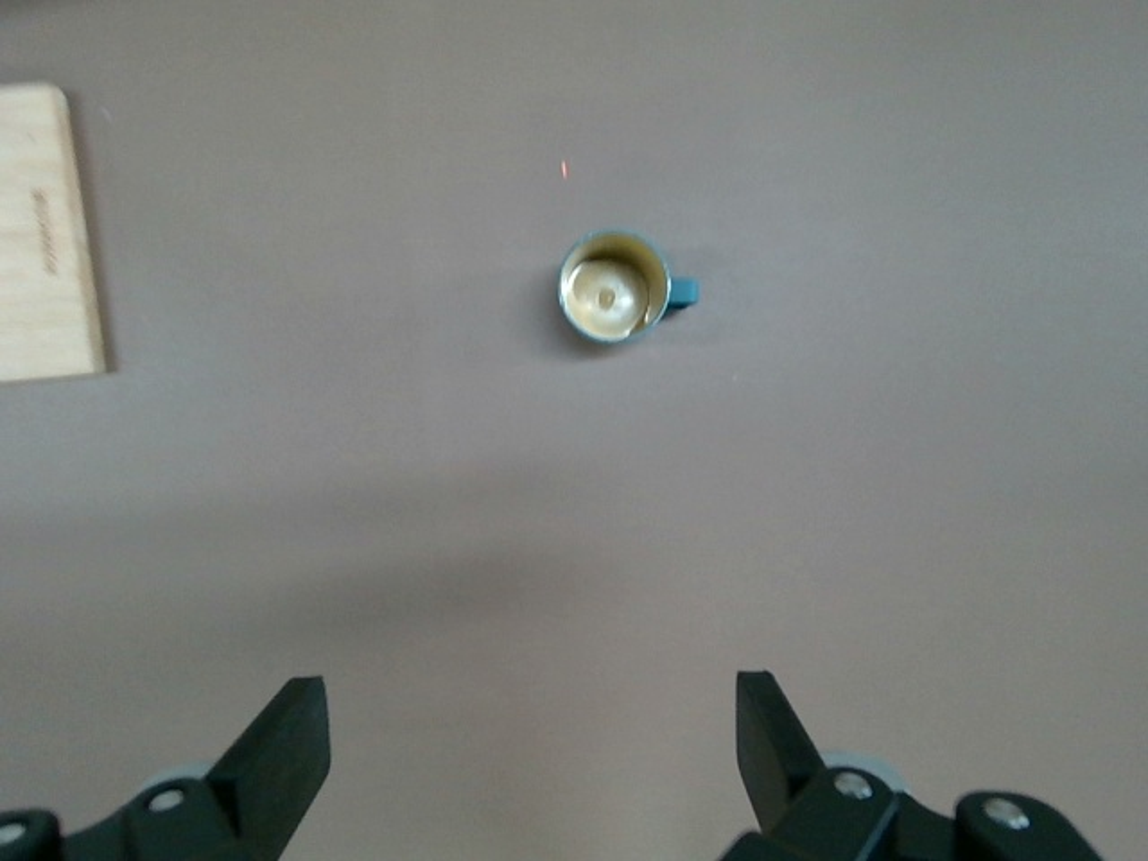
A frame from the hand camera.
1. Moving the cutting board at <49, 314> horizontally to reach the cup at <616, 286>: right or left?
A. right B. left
A
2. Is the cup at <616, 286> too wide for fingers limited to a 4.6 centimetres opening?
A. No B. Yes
B
